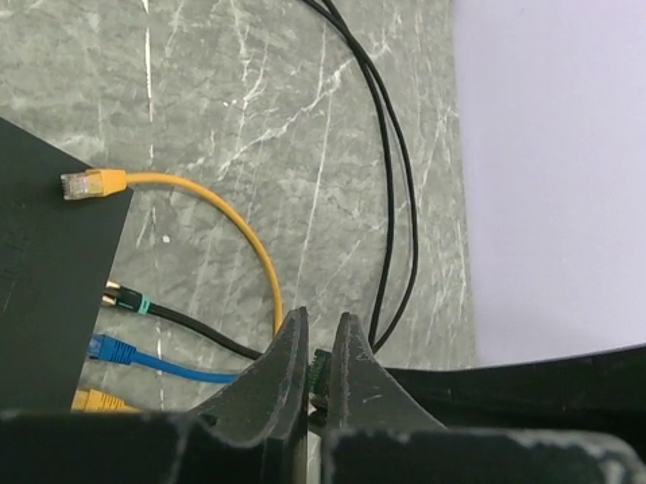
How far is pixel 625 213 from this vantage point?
2.438 ft

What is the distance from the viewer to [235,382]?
3.65 inches

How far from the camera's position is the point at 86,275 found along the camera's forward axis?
27.3cm

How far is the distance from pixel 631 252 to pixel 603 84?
9.95 inches

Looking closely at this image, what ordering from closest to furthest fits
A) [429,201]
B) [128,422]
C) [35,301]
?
[128,422] < [35,301] < [429,201]

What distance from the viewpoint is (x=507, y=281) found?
0.840 meters

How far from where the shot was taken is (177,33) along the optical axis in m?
0.373

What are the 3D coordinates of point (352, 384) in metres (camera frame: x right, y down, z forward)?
(0.005, 0.025, 0.090)

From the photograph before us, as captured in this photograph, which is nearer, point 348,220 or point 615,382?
point 615,382

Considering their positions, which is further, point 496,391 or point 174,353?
point 174,353

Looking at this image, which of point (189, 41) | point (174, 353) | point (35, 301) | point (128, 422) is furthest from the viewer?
point (189, 41)

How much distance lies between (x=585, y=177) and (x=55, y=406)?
0.759 meters

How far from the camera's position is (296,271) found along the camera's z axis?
0.457 meters

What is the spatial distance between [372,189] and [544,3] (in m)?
0.489

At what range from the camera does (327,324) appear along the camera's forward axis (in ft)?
0.422

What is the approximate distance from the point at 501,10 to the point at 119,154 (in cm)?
74.9

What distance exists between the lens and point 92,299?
274 millimetres

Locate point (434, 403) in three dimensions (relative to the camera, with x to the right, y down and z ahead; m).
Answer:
(0.034, 0.048, 0.155)

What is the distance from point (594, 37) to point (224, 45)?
62.1cm

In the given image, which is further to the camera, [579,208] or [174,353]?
[579,208]

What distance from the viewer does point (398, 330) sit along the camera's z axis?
604mm

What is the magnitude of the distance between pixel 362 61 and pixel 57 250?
16.59 inches

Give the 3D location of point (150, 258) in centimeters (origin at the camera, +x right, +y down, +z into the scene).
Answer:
(-10.8, 1.0, 33.7)
